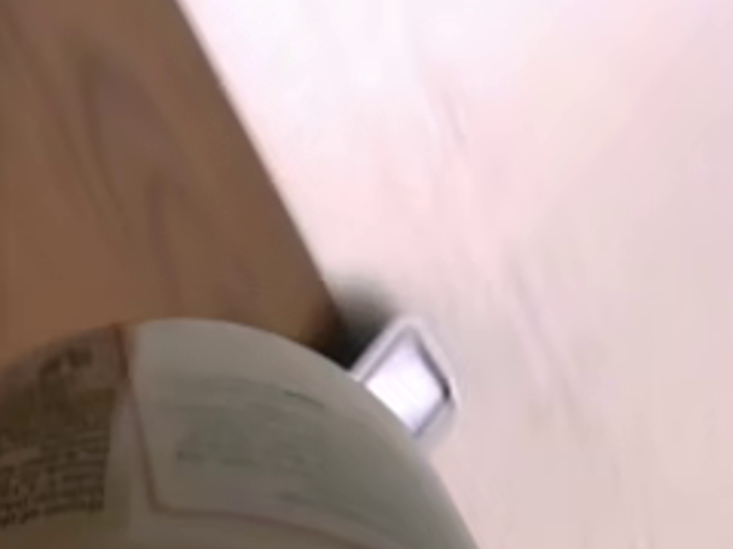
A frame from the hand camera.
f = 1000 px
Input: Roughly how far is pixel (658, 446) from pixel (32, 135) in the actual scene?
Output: It's about 0.454 m.
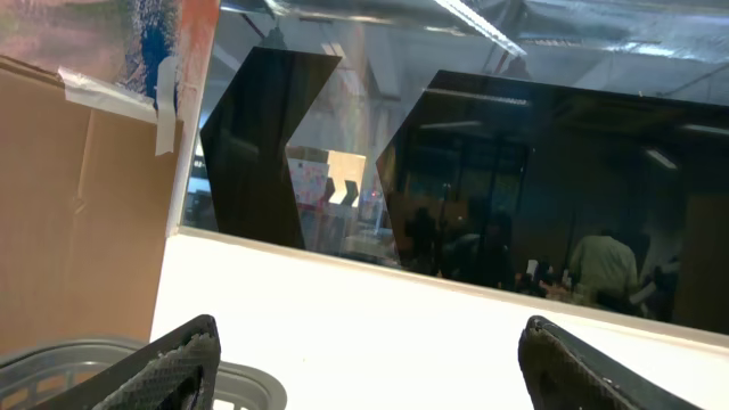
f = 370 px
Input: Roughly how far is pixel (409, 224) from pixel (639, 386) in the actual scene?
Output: It's about 0.718 m.
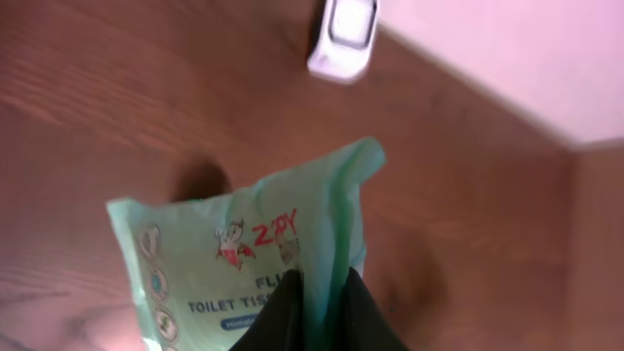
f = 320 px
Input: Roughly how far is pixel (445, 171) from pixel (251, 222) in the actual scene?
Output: It's about 0.576 m.
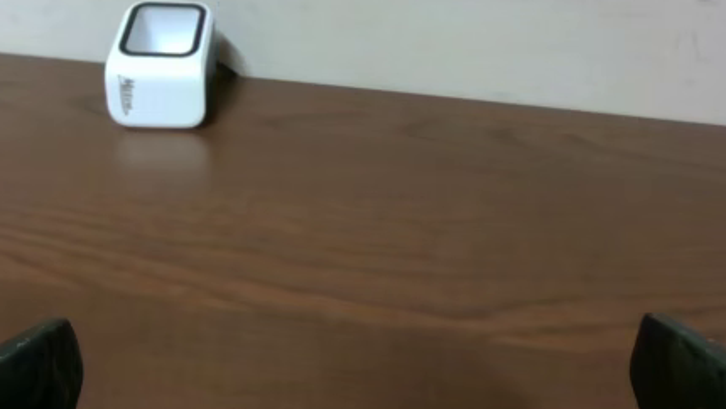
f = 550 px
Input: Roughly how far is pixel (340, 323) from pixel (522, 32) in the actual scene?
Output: It's about 0.373 m.
